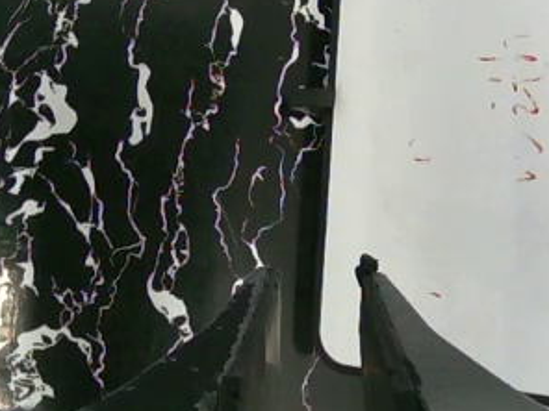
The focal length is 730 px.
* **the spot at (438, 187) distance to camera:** 43.5 cm
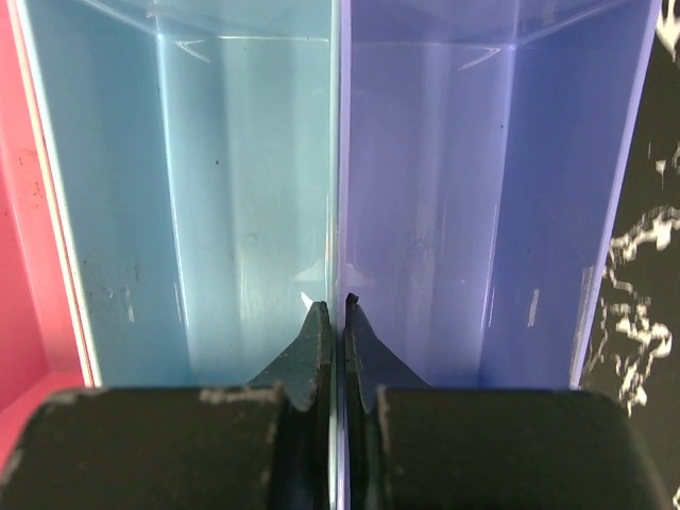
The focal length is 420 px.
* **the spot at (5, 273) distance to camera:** 17.3 cm
